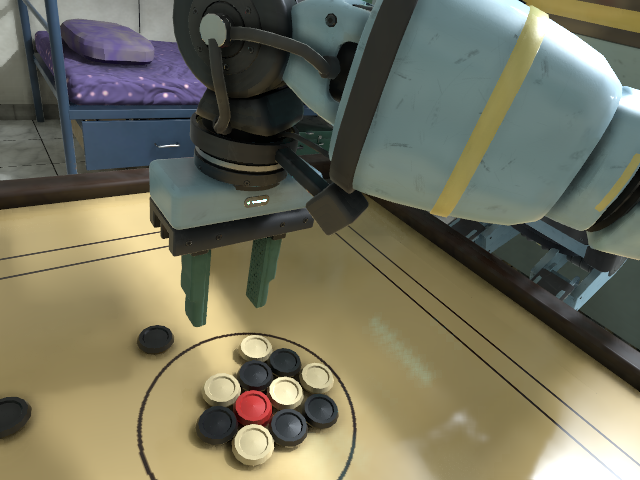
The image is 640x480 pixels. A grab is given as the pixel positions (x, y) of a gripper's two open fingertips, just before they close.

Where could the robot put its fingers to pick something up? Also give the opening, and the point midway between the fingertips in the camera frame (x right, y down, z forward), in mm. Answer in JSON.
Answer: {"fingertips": [[123, 345], [186, 339]], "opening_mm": 52, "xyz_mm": [-145, 91, 375]}

